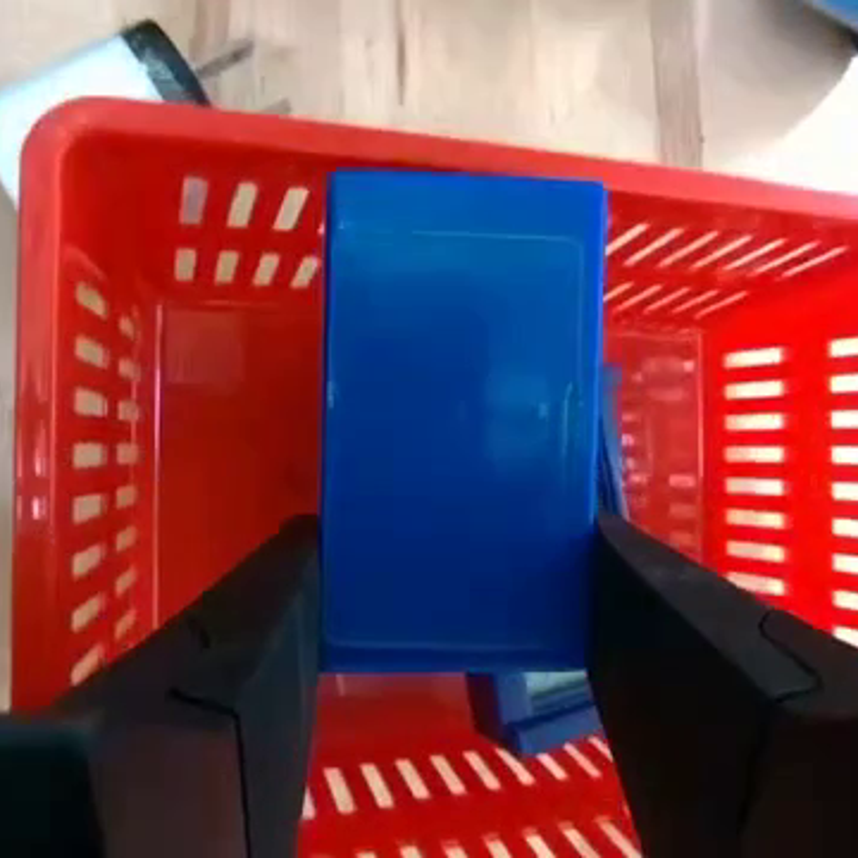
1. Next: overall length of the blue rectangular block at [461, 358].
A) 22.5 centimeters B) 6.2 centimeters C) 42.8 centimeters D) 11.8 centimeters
B) 6.2 centimeters
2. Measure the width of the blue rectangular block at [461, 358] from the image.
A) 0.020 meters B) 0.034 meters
B) 0.034 meters
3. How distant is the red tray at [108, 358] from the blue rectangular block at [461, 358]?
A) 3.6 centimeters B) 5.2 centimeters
B) 5.2 centimeters
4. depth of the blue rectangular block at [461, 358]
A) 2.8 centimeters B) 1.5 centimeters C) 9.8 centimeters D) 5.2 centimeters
C) 9.8 centimeters
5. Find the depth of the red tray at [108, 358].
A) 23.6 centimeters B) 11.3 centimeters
B) 11.3 centimeters
